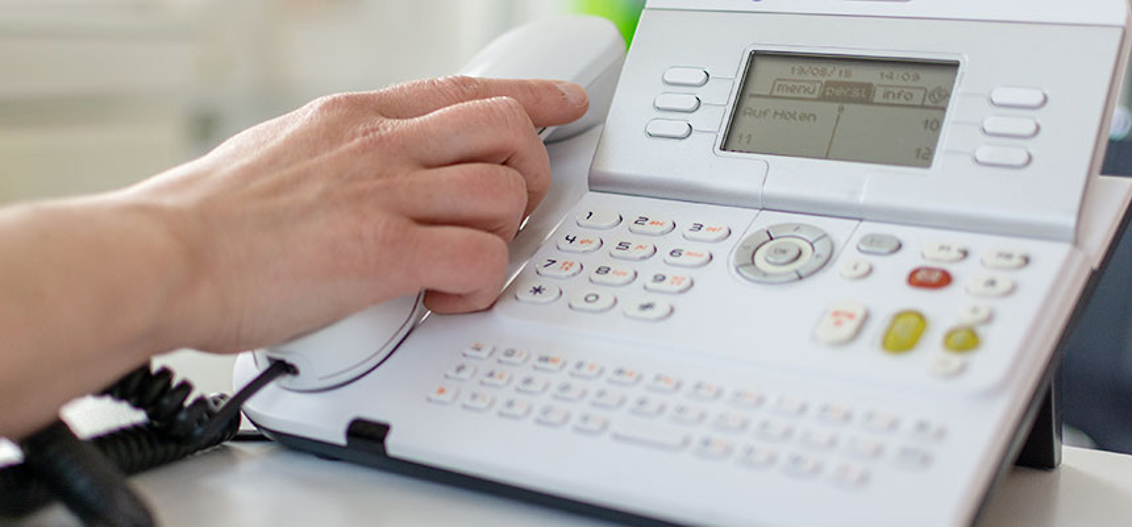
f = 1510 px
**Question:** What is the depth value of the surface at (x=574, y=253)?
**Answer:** 53.8 centimeters

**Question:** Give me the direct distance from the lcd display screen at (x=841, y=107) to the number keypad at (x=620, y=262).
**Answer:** 9.7 centimeters

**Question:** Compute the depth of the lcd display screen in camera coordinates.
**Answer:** 53.8 centimeters

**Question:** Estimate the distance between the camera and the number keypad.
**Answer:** 52.5 centimeters

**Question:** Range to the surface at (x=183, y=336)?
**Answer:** 47.8 centimeters

